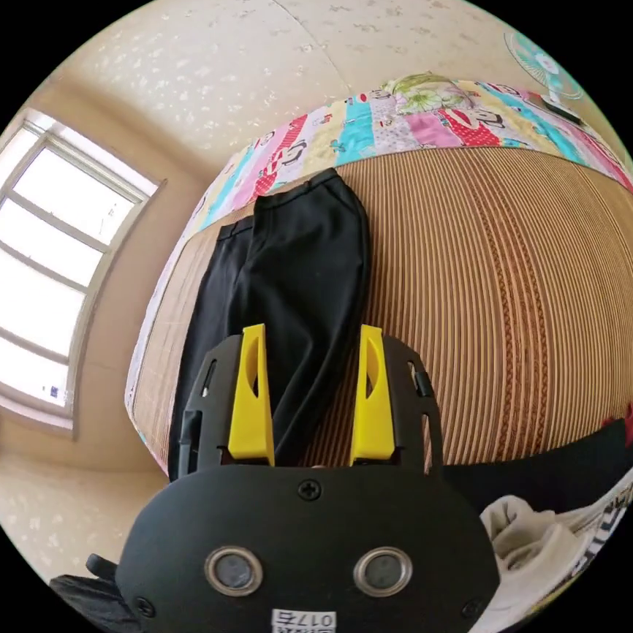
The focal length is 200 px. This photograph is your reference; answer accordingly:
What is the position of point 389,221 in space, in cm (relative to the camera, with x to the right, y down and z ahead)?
(11.1, -14.5, 28.4)

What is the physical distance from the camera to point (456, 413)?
161 millimetres

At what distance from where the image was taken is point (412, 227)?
0.265 metres

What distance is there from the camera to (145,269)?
1.027m

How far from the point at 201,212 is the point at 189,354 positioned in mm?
779

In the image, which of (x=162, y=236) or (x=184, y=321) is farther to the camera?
(x=162, y=236)

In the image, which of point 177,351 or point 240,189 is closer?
point 177,351

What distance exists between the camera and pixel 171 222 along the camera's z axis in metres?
1.132

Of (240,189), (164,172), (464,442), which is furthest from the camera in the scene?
(164,172)

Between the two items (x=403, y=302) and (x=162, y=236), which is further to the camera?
(x=162, y=236)

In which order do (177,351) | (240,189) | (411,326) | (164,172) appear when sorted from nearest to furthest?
(411,326) → (177,351) → (240,189) → (164,172)

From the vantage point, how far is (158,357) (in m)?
0.538

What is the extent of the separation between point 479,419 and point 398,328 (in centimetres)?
13.1

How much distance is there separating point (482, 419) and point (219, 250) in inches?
24.82

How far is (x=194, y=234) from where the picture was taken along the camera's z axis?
2.502 ft

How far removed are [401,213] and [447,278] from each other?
13.4 cm

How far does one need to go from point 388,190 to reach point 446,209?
112 millimetres

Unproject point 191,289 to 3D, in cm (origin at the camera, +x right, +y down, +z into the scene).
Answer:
(-38.9, -9.1, 56.7)

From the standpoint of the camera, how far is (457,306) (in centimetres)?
19.7

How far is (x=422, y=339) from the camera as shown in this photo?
206 mm

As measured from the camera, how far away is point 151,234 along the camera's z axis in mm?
1036

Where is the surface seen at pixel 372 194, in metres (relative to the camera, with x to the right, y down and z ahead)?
(0.100, -0.218, 0.326)

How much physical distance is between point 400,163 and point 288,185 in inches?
11.40
